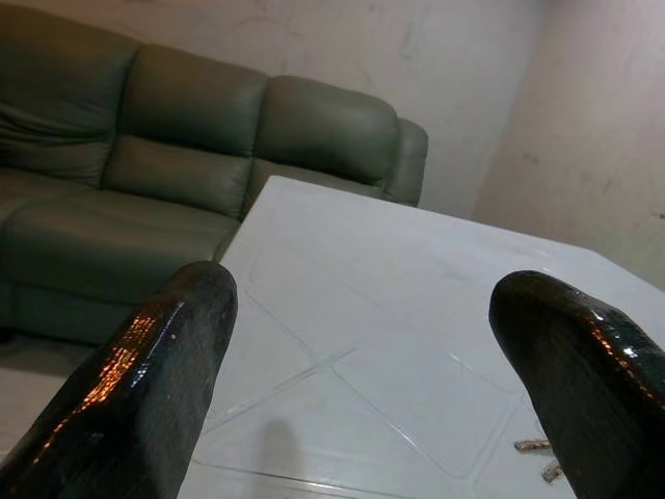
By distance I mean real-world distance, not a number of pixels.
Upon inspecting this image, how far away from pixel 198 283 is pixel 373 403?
196mm

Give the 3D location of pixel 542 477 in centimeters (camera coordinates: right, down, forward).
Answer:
(11.5, 12.6, 23.2)

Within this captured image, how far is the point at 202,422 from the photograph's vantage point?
0.269 ft

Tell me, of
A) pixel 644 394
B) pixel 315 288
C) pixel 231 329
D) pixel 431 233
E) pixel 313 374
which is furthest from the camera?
pixel 431 233

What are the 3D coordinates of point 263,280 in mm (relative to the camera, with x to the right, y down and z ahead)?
(-65, 27, 381)

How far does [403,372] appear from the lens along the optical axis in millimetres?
296

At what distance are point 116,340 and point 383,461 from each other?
7.31 inches

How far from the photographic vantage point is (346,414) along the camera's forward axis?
240 mm

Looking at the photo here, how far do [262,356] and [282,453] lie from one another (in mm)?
79

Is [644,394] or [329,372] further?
[329,372]

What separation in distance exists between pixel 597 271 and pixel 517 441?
606mm

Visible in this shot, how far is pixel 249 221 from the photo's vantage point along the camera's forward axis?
0.54 meters

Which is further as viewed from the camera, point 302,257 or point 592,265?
point 592,265

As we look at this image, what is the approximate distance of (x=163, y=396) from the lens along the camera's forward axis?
64 millimetres

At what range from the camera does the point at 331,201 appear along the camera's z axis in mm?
762

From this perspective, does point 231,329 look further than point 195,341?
Yes

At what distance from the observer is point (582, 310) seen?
2.95 inches

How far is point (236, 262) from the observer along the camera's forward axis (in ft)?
1.32

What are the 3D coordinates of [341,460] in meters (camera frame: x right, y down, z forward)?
(0.003, 0.104, 0.208)

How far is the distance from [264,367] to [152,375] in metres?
0.21

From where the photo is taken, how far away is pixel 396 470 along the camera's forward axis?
211 millimetres

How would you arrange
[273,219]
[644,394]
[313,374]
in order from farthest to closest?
[273,219], [313,374], [644,394]

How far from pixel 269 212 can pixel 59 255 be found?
2.252ft
